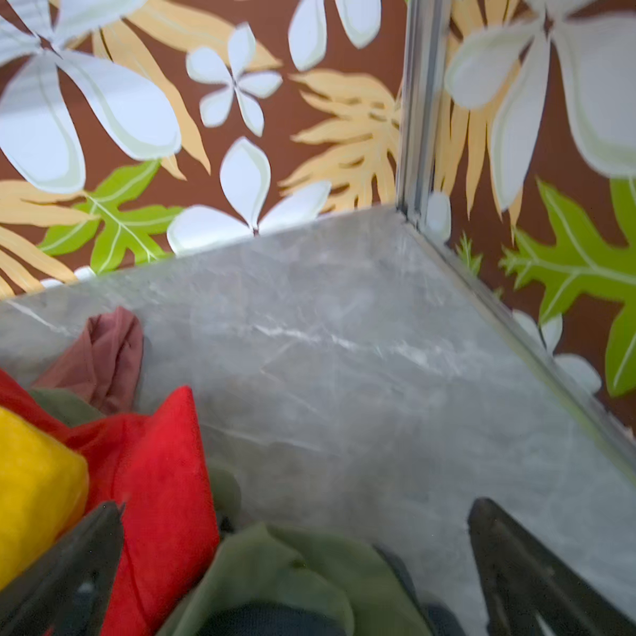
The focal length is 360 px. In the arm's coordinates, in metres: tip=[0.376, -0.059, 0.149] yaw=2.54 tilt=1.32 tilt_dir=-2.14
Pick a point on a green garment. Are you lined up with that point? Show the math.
Green garment: pixel (319, 573)
Spot straight below the gripper: (319, 608)
Error right in the picture ~ 0.000 m
Error up in the picture ~ 0.014 m
Picture right, in the arm's axes = (cos(yaw), sin(yaw)) = (cos(2.54), sin(2.54)) = (-0.824, 0.566)
Picture up, in the arm's axes = (-sin(yaw), cos(yaw)) = (-0.566, -0.824)
Move = error right * picture right + error up * picture up = 0.000 * (-0.824, 0.566) + 0.014 * (-0.566, -0.824) = (-0.008, -0.012) m
New position = tip + move = (0.376, -0.059) + (-0.008, -0.012) = (0.368, -0.071) m
Length of the move = sqrt((-0.008)**2 + (-0.012)**2) = 0.014 m
Lined up (within 0.02 m)? 0.014 < 0.02, so yes
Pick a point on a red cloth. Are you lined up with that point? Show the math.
Red cloth: pixel (142, 453)
Spot straight below the gripper: (319, 608)
Error right in the picture ~ -0.079 m
Error up in the picture ~ 0.053 m
Picture right, in the arm's axes = (cos(yaw), sin(yaw)) = (cos(2.54), sin(2.54)) = (-0.824, 0.566)
Picture up, in the arm's axes = (-sin(yaw), cos(yaw)) = (-0.566, -0.824)
Move = error right * picture right + error up * picture up = -0.079 * (-0.824, 0.566) + 0.053 * (-0.566, -0.824) = (0.035, -0.088) m
New position = tip + move = (0.376, -0.059) + (0.035, -0.088) = (0.411, -0.147) m
Length of the move = sqrt(0.035**2 + (-0.088)**2) = 0.095 m
Lined up (within 0.02 m)? 0.095 >= 0.02, so no
